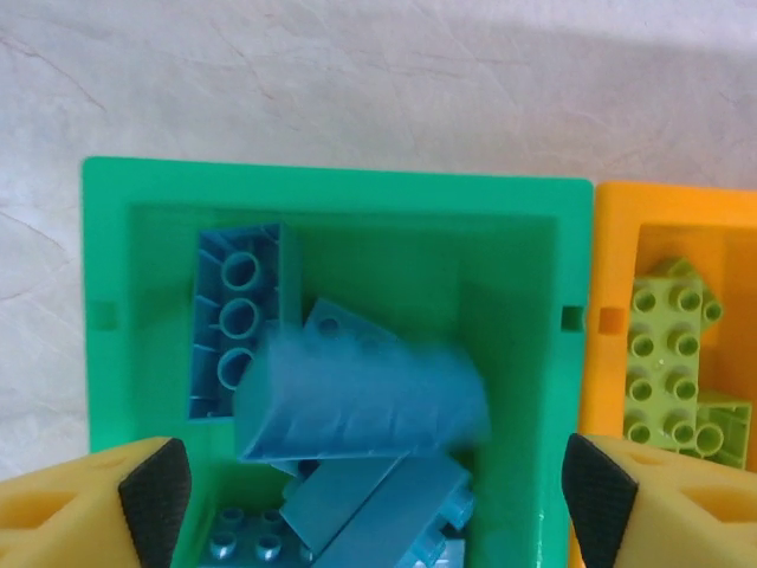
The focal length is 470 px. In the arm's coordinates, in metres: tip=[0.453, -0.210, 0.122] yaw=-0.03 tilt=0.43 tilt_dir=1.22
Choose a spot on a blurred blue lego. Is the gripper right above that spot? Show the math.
Blurred blue lego: at (361, 397)
Spot straight below the gripper: (353, 399)
Error right in the picture: about 0.002 m
Error up in the picture: about 0.000 m
Picture right, in the arm's axes = (cos(yaw), sin(yaw)) = (cos(-0.03), sin(-0.03)) = (1.000, -0.030)
Picture up, in the arm's axes = (-sin(yaw), cos(yaw)) = (0.030, 1.000)
Move = error right * picture right + error up * picture up = 0.002 * (1.000, -0.030) + 0.000 * (0.030, 1.000) = (0.002, 0.000) m
Target = tip + move = (0.453, -0.210) + (0.002, 0.000) = (0.455, -0.210) m
Distance to move = sqrt(0.002^2 + 0.000^2) = 0.002 m
Lined up (within 0.02 m)? 0.002 < 0.02, so yes
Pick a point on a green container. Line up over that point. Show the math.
Green container: at (331, 184)
Spot straight below the gripper: (353, 399)
Error right in the picture: about -0.007 m
Error up in the picture: about 0.059 m
Picture right, in the arm's axes = (cos(yaw), sin(yaw)) = (cos(-0.03), sin(-0.03)) = (1.000, -0.030)
Picture up, in the arm's axes = (-sin(yaw), cos(yaw)) = (0.030, 1.000)
Move = error right * picture right + error up * picture up = -0.007 * (1.000, -0.030) + 0.059 * (0.030, 1.000) = (-0.005, 0.059) m
Target = tip + move = (0.453, -0.210) + (-0.005, 0.059) = (0.448, -0.151) m
Distance to move = sqrt((-0.005)^2 + 0.059^2) = 0.059 m
Lined up before the move (within 0.02 m)? 0.059 >= 0.02, so no
